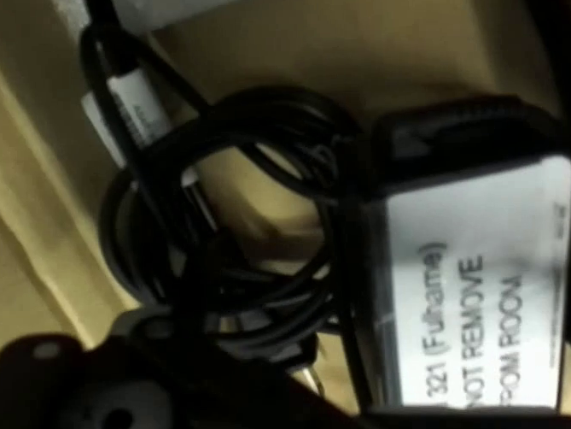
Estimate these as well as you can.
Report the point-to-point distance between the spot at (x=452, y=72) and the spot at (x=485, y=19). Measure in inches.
About 0.6in

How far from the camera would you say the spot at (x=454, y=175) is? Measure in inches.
About 5.2in

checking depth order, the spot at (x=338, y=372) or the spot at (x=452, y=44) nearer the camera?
The spot at (x=452, y=44)

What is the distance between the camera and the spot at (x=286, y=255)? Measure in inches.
About 7.6in

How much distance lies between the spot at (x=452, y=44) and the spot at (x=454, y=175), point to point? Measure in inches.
About 1.5in

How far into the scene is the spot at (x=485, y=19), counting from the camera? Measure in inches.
About 5.9in

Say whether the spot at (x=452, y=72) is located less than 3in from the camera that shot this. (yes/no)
No

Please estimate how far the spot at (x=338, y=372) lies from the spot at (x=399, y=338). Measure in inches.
About 2.3in

